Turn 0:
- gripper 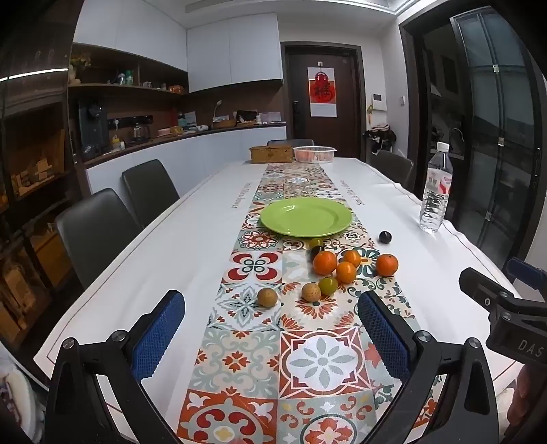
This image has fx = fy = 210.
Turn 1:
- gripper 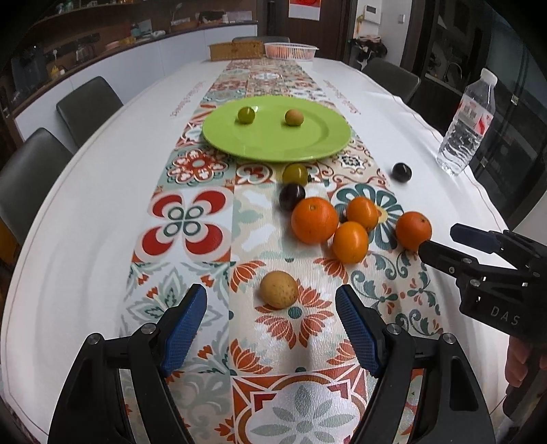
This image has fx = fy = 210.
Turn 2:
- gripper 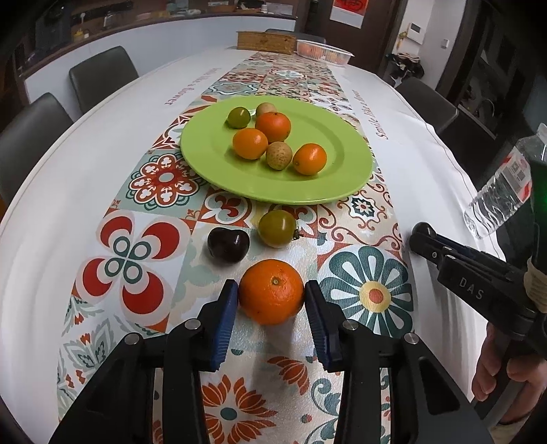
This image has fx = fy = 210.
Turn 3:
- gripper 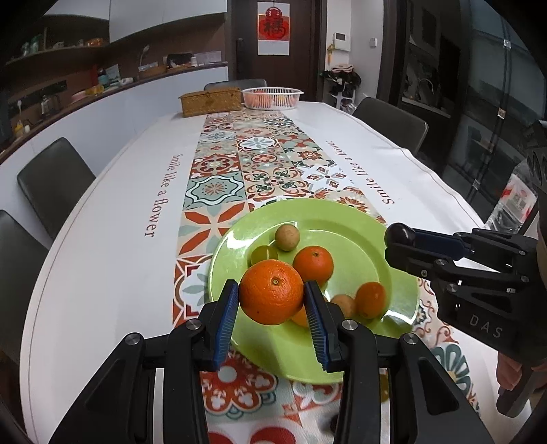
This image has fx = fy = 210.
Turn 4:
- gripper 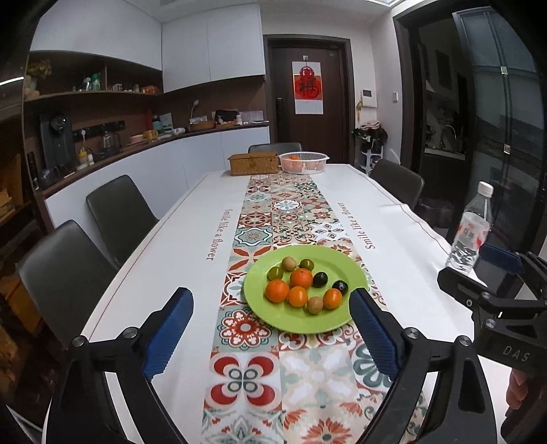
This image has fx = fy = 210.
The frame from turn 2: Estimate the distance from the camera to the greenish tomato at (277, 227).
14.4 cm
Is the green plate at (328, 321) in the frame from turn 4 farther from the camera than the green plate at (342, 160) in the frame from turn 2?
yes
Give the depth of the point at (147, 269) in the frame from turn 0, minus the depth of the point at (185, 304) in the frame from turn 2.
24.0 cm
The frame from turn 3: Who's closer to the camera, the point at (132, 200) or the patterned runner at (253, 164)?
the point at (132, 200)
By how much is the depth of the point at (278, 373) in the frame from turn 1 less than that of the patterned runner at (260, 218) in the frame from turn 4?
50.2 cm
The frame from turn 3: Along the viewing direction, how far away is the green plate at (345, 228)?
25.0 cm
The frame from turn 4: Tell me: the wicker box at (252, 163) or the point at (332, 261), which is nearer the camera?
the point at (332, 261)
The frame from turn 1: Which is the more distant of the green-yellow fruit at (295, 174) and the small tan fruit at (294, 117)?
the small tan fruit
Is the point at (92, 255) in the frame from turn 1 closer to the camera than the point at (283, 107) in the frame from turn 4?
yes
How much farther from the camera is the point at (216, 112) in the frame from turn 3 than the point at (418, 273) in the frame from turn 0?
44.5 cm
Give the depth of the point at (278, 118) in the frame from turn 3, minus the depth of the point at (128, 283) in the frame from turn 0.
32.3 cm
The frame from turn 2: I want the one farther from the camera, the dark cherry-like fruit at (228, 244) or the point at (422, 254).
the point at (422, 254)
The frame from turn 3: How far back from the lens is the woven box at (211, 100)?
70.8 cm
